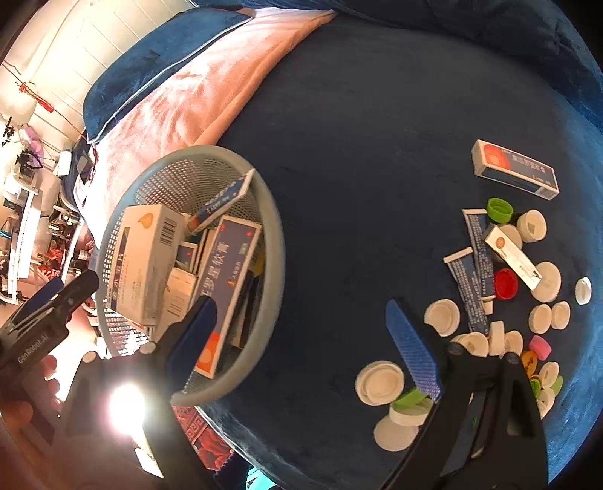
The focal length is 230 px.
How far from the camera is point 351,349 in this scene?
0.607 ft

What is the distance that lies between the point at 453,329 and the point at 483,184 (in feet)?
0.517

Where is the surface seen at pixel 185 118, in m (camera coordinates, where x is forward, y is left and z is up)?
(0.355, 0.213, 0.230)

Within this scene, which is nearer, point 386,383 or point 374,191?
point 386,383

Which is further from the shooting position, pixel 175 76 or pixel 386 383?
pixel 175 76

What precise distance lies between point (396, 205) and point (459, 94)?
0.743ft

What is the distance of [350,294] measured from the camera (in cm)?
20.1

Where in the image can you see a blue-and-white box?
[514,174]

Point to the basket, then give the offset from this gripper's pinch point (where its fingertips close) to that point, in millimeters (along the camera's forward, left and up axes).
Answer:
(277,241), offset (27, 15, 36)

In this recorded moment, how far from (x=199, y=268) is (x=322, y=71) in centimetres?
35.1

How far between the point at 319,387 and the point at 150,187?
0.955ft

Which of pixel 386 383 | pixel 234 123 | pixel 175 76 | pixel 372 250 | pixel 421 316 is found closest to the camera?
pixel 386 383

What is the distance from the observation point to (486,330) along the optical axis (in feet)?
0.465

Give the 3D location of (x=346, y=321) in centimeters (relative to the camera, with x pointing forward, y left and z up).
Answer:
(19.5, -4.3, -7.2)

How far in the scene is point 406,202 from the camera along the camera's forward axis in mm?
210

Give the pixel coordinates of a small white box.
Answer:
(513, 256)

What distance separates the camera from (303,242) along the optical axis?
0.753ft

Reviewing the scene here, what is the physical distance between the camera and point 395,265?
19.6 cm

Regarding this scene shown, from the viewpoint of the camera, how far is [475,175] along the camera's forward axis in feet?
0.634

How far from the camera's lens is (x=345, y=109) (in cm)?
26.8
